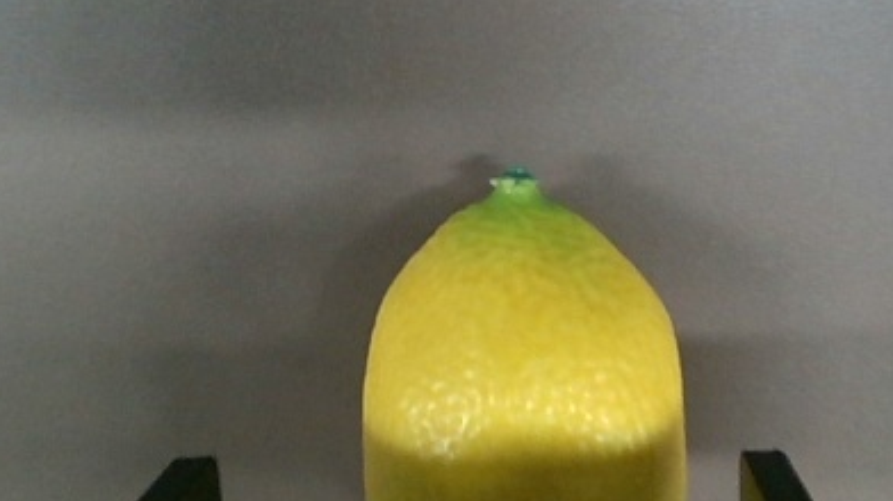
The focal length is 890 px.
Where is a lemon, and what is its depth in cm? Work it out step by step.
Location: (522, 385)
Opposite edges: (363, 422), (682, 411)
Span in pixels = √((682 − 363)² + (422 − 411)²) = 319 px
Real span ≈ 5.5 cm
Depth = focal length × real span / span in pixels = 890 × 5.5 / 319 = 15.3 cm
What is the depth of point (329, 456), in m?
0.200
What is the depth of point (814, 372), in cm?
19.4
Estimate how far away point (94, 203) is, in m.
0.187
